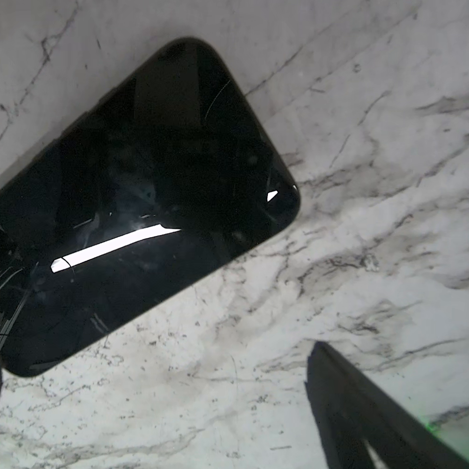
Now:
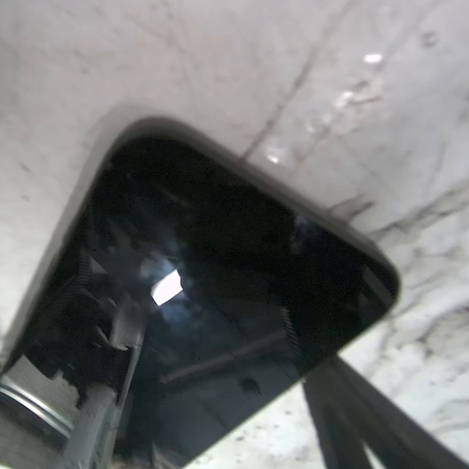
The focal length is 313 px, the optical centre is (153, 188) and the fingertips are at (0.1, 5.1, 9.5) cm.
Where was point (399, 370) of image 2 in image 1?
[280, 302]
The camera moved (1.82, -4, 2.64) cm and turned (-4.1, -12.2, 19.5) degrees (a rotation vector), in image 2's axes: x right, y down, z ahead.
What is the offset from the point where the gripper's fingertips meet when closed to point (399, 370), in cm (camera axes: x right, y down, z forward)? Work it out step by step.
Match in image 1: (280, 302)
Lens distortion: small
With the camera's turn undone = (280, 302) rotated by (4.1, 12.2, -19.5) degrees = (394, 225)
Disparity in y = 225 − 370 = -145 px
Pixels from centre = 225 − 188 = 37 px
Depth = (focal length × move down − pixels from centre × move ahead) ÷ disparity = (313 × (-4) − 37 × 2.64) ÷ (-145) = (-1252 − 97.68) ÷ (-145) = -1349.68 ÷ (-145) = 9.3 cm
Right of the camera ≈ 7.3 cm
Down from the camera ≈ 5.1 cm
Offset = (right, down, depth) − fingertips = (7.3, 5.1, 9.3) − (0.1, 5.1, 9.5) = (7.2, 0.0, -0.2) cm
Between the fingers? no
